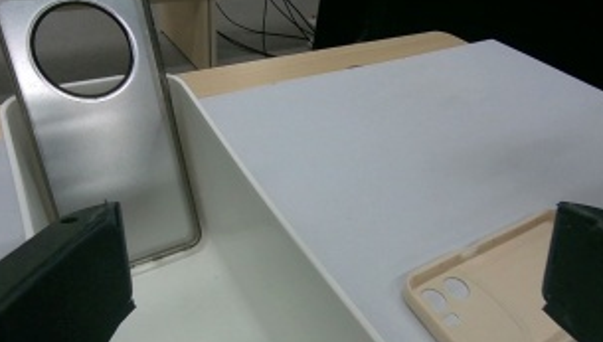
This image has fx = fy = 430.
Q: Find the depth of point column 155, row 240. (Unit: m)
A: 0.27
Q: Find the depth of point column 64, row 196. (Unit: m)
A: 0.24
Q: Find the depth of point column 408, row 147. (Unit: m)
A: 0.41
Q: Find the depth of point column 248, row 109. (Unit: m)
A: 0.43
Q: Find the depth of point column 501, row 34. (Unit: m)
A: 1.23
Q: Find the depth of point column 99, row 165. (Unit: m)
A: 0.25
